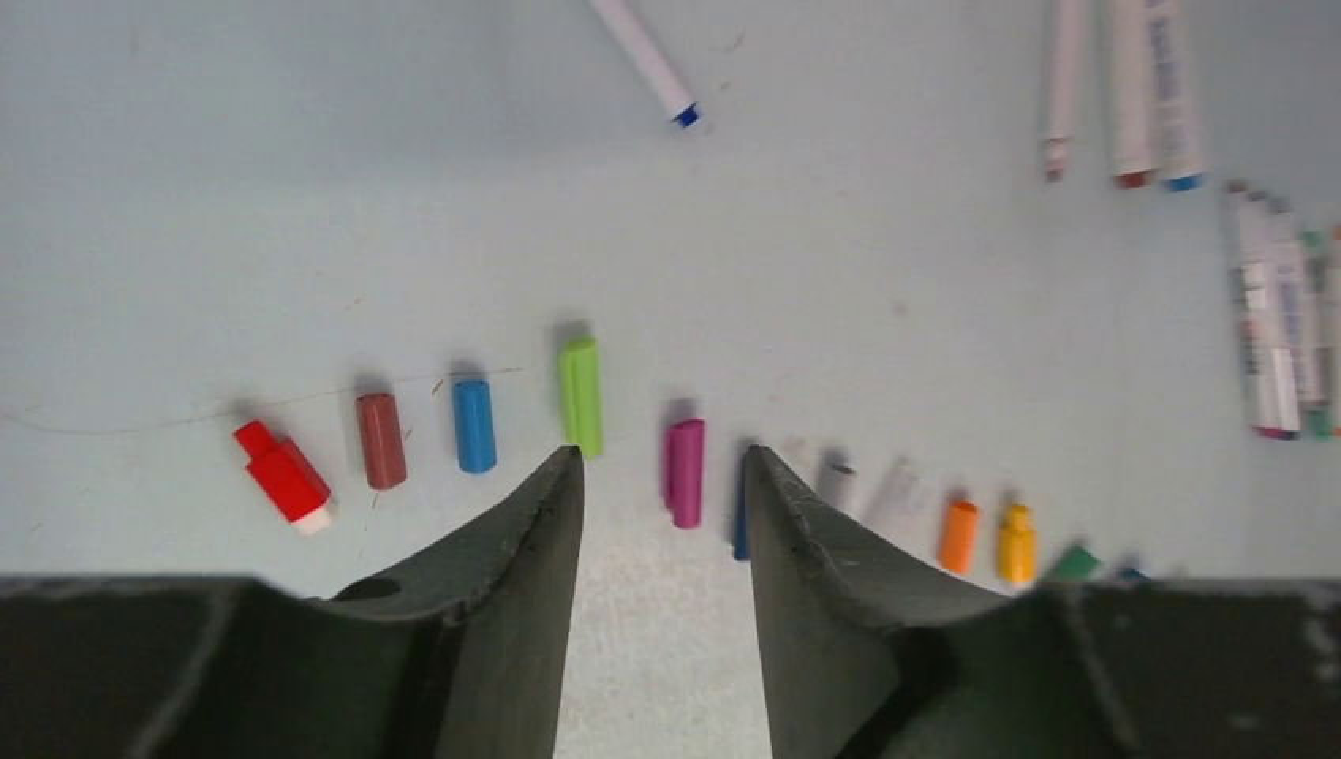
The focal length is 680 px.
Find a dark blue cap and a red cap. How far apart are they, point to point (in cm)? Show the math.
Dark blue cap: pixel (476, 457), depth ≈ 23.3 cm
Red cap: pixel (282, 470), depth ≈ 21.5 cm
Offset in the image plane ≈ 5.7 cm
Depth offset = 23.3 − 21.5 = 1.8 cm
Distance = √(offset in the image plane² + depth offset²) = √(5.7² + 1.8²) = 6.0 cm
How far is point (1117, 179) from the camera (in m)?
0.287
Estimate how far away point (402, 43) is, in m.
0.206
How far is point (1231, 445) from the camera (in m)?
0.343
